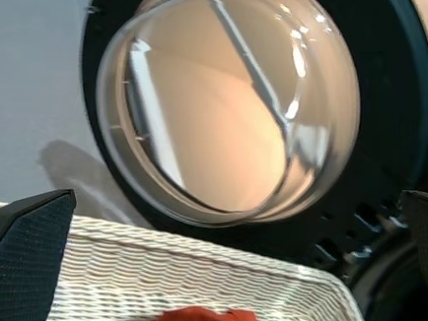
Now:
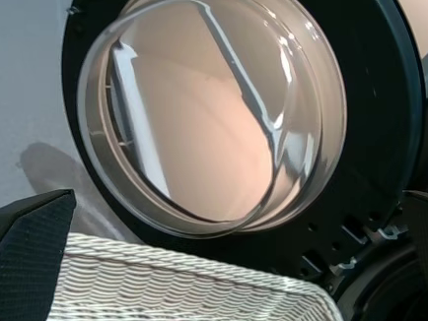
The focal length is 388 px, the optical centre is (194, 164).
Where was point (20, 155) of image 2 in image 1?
[40, 152]
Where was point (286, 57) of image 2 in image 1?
[299, 50]
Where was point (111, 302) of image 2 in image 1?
[132, 287]
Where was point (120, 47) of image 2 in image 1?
[136, 43]
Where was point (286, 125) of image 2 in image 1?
[298, 118]
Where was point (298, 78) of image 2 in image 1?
[310, 71]
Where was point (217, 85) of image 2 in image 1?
[231, 79]
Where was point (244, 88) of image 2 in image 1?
[256, 80]
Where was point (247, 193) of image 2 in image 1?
[260, 184]
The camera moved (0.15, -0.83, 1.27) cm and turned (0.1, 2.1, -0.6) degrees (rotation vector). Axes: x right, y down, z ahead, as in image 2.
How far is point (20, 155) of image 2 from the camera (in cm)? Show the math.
Same point in image 1: (40, 152)
Lens distortion: small
With the camera's turn undone = (40, 152) rotated by (-0.1, -2.1, 0.6) degrees = (23, 151)
Disparity in y = 151 − 155 = -4 px, too small to triangulate
Estimated depth ≈ 78.2 cm
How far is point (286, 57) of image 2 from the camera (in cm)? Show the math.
Same point in image 1: (299, 50)
Lens distortion: small
With the camera's turn undone = (299, 50) rotated by (-0.1, -2.1, 0.6) degrees = (285, 53)
Disparity in y = 53 − 57 = -4 px, too small to triangulate
Estimated depth ≈ 33.9 cm
